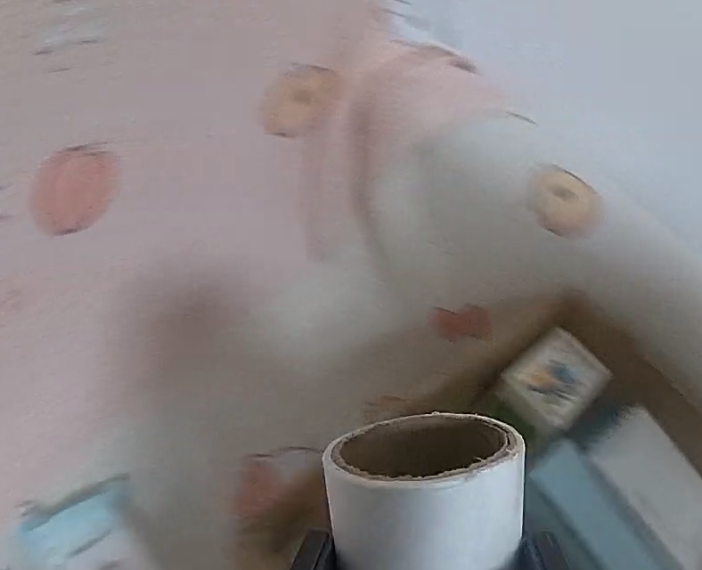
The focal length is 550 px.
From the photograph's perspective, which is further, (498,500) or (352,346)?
(352,346)

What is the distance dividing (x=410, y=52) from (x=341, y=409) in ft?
1.095

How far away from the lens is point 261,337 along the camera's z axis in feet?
1.630

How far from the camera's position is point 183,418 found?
0.428 m

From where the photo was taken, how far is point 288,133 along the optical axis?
18.54 inches

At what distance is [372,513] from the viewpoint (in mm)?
98

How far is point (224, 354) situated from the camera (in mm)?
477

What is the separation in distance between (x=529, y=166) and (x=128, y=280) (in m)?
0.331

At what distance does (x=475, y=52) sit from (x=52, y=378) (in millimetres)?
480

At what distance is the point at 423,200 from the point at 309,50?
16.8 cm

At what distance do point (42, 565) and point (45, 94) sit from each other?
0.307 metres

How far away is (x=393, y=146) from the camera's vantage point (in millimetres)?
463

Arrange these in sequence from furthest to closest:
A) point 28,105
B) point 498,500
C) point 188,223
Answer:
point 188,223 → point 28,105 → point 498,500

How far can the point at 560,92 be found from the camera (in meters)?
0.461

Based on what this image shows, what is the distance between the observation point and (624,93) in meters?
0.426

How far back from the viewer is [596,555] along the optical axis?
0.920 feet

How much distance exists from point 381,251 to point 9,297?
0.323m

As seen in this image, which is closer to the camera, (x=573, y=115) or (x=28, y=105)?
(x=28, y=105)

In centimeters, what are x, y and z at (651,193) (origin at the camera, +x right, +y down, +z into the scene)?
(24.6, -8.8, 40.8)

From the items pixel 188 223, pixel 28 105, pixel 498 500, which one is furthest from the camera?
pixel 188 223

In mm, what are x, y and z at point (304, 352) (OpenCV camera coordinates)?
(-43, 61, 503)

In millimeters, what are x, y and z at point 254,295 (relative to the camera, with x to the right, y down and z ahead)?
(-89, 7, 503)

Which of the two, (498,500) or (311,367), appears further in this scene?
(311,367)
